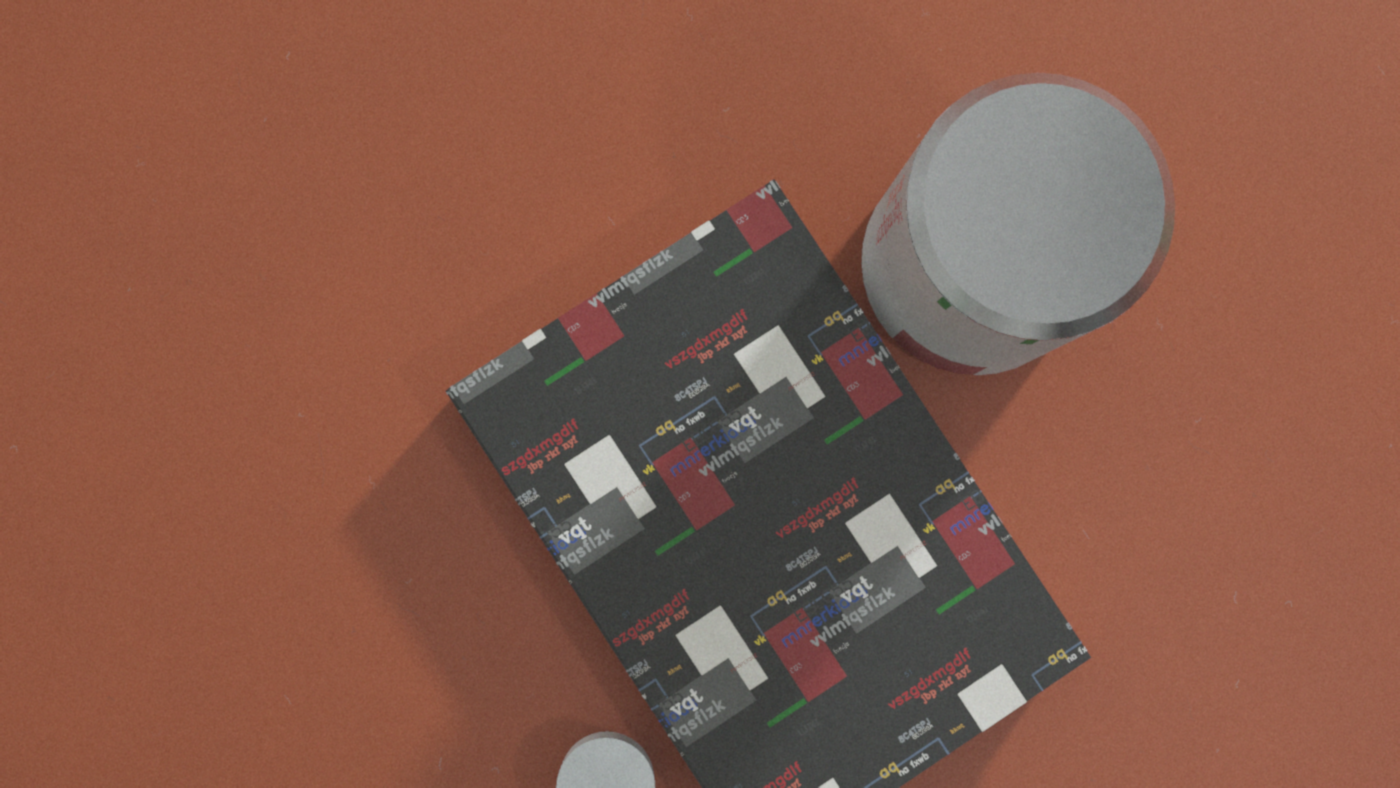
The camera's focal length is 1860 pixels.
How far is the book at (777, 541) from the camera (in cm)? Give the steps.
Actual size ≈ 18.0 cm
Edges: (608, 285), (927, 768)
Size in the image = sqrt((927 - 608)^2 + (768 - 285)^2) = 579 px
Distance from the camera = focal length * actual size / size in the image = 1860 * 18.0 / 579 = 57.8 cm
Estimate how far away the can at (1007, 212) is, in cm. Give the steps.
Actual size ≈ 7.2 cm
Edges: (953, 103), (1072, 340)
Size in the image = sqrt((1072 - 953)^2 + (340 - 103)^2) = 265 px
Distance from the camera = focal length * actual size / size in the image = 1860 * 7.2 / 265 = 50.5 cm
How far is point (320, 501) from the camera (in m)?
0.60
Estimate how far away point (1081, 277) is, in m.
0.50
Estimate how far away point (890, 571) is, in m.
0.58
